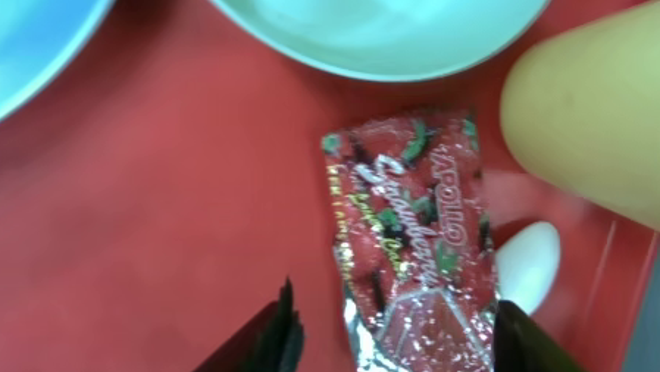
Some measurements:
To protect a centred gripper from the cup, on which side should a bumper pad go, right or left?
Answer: Right
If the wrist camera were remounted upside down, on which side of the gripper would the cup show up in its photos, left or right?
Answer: Left
